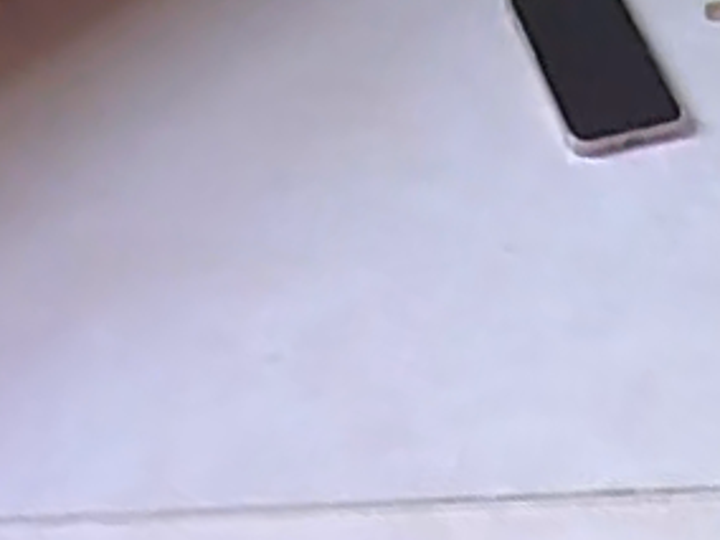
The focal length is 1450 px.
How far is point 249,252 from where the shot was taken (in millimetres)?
813

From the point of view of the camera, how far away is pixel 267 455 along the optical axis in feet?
2.436

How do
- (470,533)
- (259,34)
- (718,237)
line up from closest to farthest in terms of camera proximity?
1. (470,533)
2. (718,237)
3. (259,34)

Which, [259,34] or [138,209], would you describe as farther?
[259,34]

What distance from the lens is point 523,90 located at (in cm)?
87.9

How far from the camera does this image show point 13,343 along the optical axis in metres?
0.792

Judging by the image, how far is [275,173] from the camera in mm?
849

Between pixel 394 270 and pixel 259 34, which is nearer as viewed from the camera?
pixel 394 270

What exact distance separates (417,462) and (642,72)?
0.965 ft

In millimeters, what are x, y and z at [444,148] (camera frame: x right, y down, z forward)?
(50, -72, 856)

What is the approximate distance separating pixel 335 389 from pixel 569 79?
0.831 feet

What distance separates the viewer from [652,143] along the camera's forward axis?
33.19 inches

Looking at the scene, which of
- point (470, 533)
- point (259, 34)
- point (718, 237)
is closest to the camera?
point (470, 533)

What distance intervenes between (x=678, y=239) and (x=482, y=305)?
11.8cm

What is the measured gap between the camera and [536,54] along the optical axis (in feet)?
2.935

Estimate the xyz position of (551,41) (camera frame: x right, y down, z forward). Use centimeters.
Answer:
(11.9, -14.3, 90.0)

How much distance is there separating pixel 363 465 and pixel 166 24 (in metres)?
0.351

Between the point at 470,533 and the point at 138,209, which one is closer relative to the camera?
the point at 470,533

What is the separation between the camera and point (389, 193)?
0.840 m

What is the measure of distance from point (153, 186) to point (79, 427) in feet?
0.494

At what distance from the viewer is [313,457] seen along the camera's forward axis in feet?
2.428

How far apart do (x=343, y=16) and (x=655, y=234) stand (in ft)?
0.846

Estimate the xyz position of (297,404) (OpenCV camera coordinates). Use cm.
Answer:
(-3.0, 6.8, 75.7)
